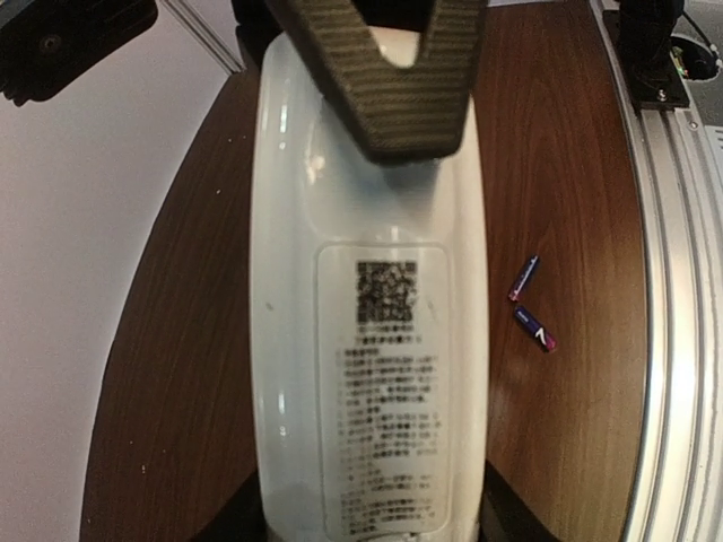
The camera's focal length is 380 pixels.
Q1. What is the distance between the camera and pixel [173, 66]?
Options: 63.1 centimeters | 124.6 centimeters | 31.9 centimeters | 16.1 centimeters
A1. 63.1 centimeters

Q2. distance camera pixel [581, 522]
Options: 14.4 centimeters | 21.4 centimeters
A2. 21.4 centimeters

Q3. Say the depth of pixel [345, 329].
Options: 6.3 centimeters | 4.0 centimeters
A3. 6.3 centimeters

